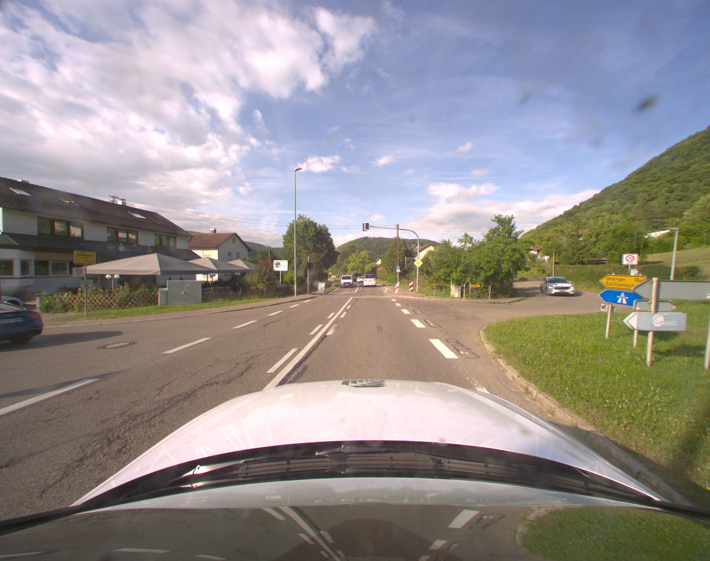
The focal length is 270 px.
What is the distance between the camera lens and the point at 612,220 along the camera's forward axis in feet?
163

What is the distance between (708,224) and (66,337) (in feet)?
271

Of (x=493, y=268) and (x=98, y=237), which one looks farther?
(x=98, y=237)

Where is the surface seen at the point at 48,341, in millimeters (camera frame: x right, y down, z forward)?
(-9387, 1863, 8005)

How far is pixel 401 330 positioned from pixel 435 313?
4.14 m

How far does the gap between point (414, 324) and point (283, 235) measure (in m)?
66.2

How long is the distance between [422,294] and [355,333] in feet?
48.1

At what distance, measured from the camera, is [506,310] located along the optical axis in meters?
12.9

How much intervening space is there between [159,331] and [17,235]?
2182 centimetres

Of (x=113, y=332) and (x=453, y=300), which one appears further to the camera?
(x=453, y=300)

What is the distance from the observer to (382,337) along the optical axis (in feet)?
22.0

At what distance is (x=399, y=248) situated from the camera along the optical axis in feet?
151

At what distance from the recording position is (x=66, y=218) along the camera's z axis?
2224 centimetres

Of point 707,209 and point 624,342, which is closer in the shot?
point 624,342

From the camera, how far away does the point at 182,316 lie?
1293 cm

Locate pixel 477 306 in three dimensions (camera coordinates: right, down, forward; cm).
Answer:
(656, 150, 1486)

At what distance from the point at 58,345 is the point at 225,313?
245 inches

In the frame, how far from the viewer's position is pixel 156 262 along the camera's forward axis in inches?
725

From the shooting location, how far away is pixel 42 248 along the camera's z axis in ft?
64.6

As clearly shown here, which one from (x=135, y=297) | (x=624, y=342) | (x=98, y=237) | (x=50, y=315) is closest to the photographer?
(x=624, y=342)

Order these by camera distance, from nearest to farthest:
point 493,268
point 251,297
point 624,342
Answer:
point 624,342
point 493,268
point 251,297

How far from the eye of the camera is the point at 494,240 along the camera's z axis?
20.2m

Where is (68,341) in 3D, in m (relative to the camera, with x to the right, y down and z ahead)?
(-8.47, 1.80, 7.72)
